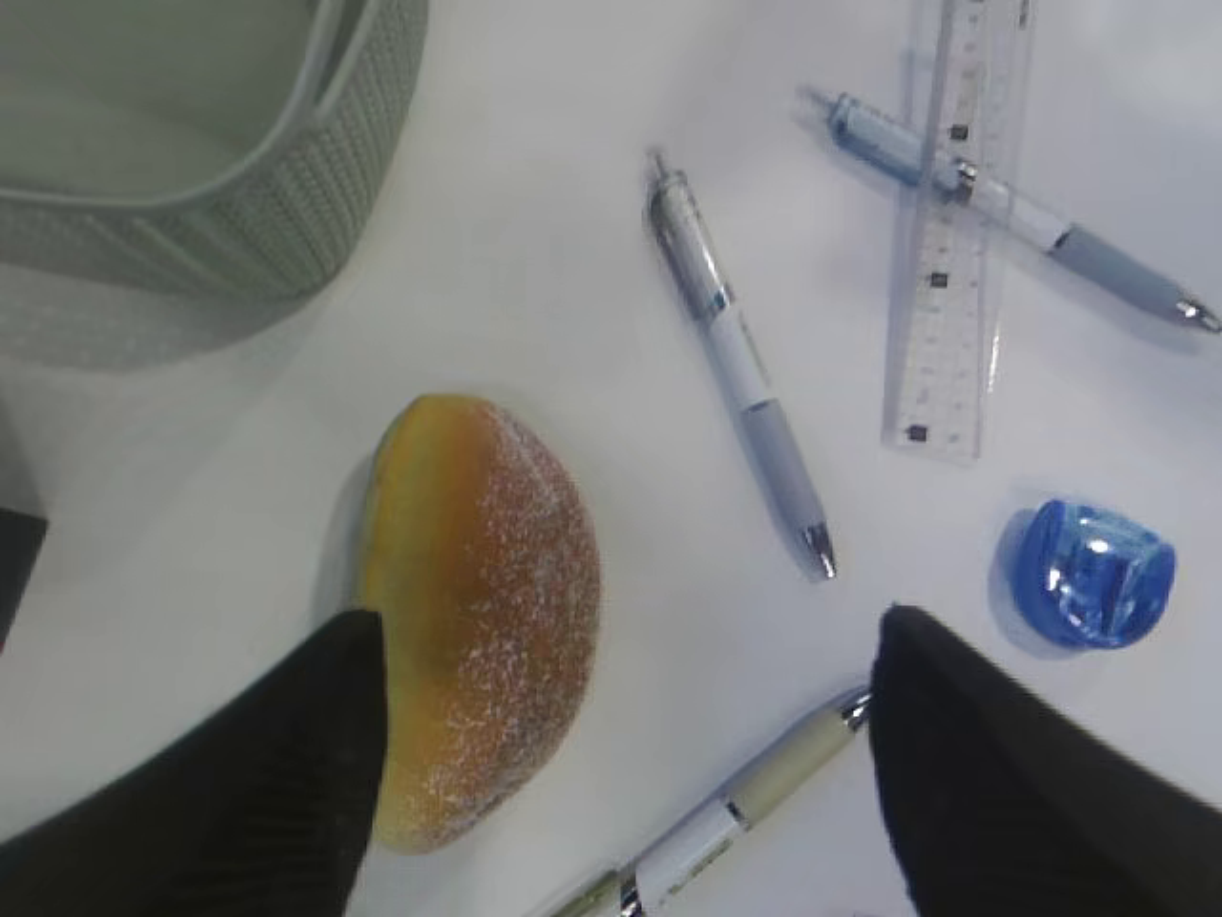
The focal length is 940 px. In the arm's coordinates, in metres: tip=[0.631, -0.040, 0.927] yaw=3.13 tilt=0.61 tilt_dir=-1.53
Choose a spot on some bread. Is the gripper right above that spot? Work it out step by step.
Bread: at (478, 572)
Where the gripper would land: (643, 665)
Error right in the picture ≈ -0.038 m
Error up in the picture ≈ 0.022 m
Picture right, in the arm's axes = (cos(yaw), sin(yaw)) = (cos(3.13), sin(3.13)) = (-1.000, 0.012)
Picture up, in the arm's axes = (-sin(yaw), cos(yaw)) = (-0.012, -1.000)
Move = error right × picture right + error up × picture up = -0.038 × (-1.000, 0.012) + 0.022 × (-0.012, -1.000) = (0.038, -0.022) m
New position = tip + move = (0.631, -0.040) + (0.038, -0.022) = (0.669, -0.062) m
Length of the move = √(0.038² + (-0.022)²) = 0.044 m
Lined up (within 0.02 m)? 0.044 ≥ 0.02, so no
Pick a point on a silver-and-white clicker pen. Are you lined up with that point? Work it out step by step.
Silver-and-white clicker pen: at (676, 220)
Where the gripper would land: (643, 665)
Error right in the picture ≈ 0.010 m
Error up in the picture ≈ 0.139 m
Picture right, in the arm's axes = (cos(yaw), sin(yaw)) = (cos(3.13), sin(3.13)) = (-1.000, 0.012)
Picture up, in the arm's axes = (-sin(yaw), cos(yaw)) = (-0.012, -1.000)
Move = error right × picture right + error up × picture up = 0.010 × (-1.000, 0.012) + 0.139 × (-0.012, -1.000) = (-0.012, -0.139) m
New position = tip + move = (0.631, -0.040) + (-0.012, -0.139) = (0.619, -0.179) m
Length of the move = √((-0.012)² + (-0.139)²) = 0.140 m
Lined up (within 0.02 m)? 0.140 ≥ 0.02, so no
